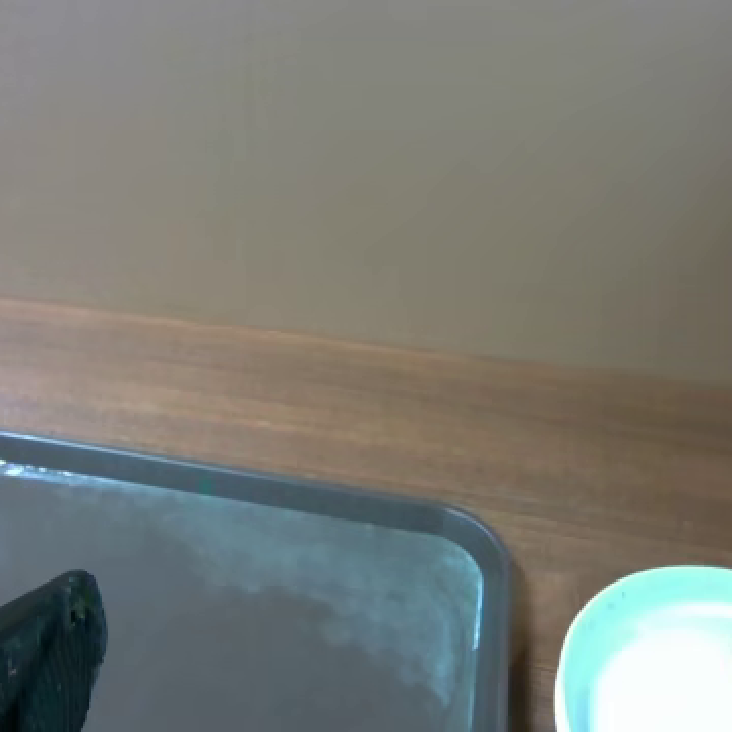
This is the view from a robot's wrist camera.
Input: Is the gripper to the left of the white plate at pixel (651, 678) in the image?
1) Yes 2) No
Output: 1
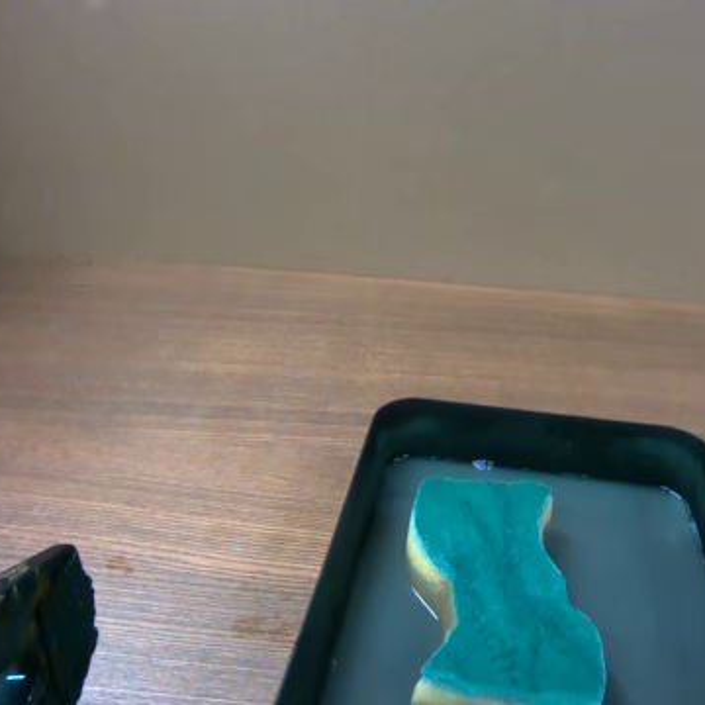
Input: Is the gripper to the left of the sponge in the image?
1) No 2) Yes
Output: 2
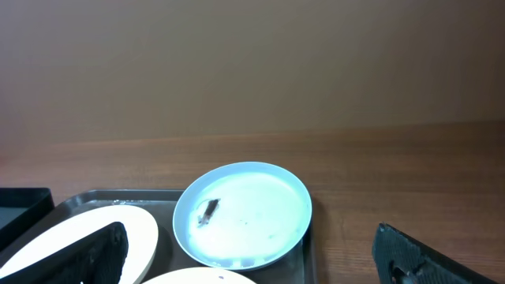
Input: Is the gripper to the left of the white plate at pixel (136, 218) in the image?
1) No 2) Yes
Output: 1
